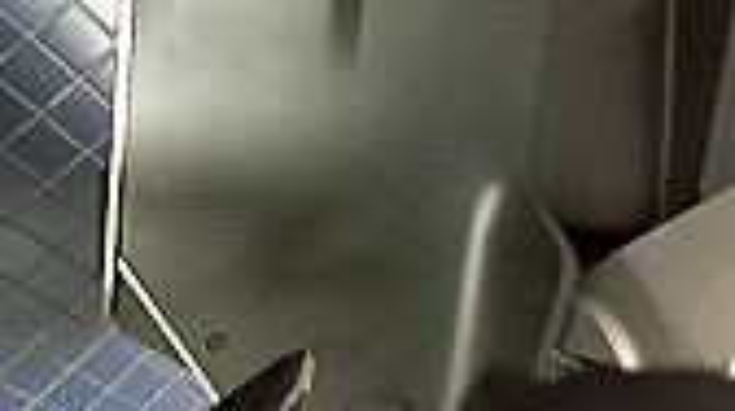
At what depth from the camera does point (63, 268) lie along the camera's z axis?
43.2 cm

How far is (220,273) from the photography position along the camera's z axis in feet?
0.604

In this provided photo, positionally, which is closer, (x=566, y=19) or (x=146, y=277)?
(x=146, y=277)

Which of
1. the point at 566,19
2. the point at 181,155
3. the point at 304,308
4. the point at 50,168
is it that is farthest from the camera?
the point at 50,168

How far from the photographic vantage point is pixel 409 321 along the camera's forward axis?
22.9 cm

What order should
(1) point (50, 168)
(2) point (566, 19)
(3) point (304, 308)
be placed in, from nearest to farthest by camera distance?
(3) point (304, 308) → (2) point (566, 19) → (1) point (50, 168)

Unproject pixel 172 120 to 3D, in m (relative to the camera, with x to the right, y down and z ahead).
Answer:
(-0.081, -0.041, 0.168)

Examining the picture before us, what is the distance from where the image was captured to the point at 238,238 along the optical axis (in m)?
0.185

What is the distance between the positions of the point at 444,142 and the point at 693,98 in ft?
0.845

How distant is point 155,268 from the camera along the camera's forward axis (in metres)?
0.172

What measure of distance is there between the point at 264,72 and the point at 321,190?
0.062 metres

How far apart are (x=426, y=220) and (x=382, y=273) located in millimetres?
39

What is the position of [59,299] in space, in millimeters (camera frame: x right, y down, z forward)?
(-342, 94, 438)

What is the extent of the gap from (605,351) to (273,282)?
0.174 m

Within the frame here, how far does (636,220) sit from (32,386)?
0.659 meters

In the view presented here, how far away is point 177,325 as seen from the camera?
0.179 m

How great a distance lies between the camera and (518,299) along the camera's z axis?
0.743 feet

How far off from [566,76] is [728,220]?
16.5 cm

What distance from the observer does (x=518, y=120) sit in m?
0.239

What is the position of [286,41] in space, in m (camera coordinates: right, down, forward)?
(-0.036, -0.082, 0.184)

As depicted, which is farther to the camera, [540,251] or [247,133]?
[540,251]

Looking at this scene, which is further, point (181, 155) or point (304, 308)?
point (304, 308)

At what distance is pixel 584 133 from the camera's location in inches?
12.01
